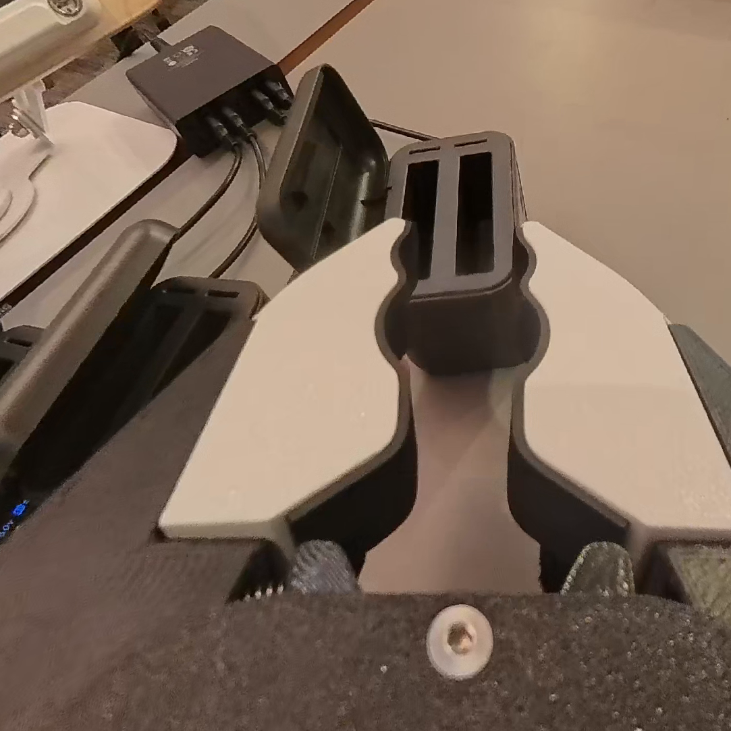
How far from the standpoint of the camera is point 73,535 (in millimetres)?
72

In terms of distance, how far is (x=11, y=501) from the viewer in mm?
188

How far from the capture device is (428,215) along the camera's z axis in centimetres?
19.6

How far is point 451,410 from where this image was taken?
0.194 m

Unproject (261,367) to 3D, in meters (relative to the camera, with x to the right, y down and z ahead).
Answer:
(-0.015, -0.001, 0.089)

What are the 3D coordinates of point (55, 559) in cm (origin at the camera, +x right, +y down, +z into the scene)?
(-3.1, 1.9, 7.0)

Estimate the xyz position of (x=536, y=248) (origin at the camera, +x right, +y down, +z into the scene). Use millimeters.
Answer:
(36, -25, 107)

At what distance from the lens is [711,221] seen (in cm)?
18.8

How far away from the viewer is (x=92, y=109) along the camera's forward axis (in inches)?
15.90

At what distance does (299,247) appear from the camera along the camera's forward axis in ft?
0.511

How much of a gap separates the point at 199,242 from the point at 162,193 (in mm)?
58

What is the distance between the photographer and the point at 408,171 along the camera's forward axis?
0.621 feet

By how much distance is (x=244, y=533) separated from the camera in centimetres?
7.0
